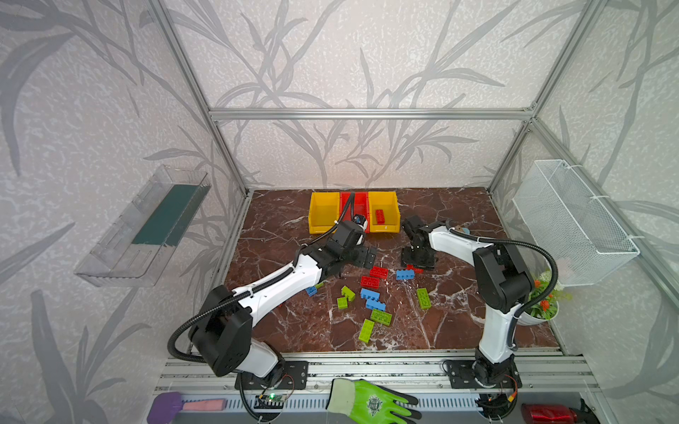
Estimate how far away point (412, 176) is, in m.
1.229
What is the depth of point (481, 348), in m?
0.660
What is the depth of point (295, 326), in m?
0.844
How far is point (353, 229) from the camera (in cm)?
63.3
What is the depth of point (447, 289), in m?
0.924
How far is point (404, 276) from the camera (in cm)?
93.6
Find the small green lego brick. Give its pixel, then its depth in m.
(342, 303), 0.874 m
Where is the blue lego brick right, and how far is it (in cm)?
(406, 274), 93.5 cm
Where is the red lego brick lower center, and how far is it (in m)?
(372, 282), 0.918 m
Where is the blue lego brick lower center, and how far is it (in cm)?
(373, 304), 86.3 cm
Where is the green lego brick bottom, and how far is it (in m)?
(368, 325), 0.825 m
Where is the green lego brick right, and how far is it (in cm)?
(424, 299), 88.3 cm
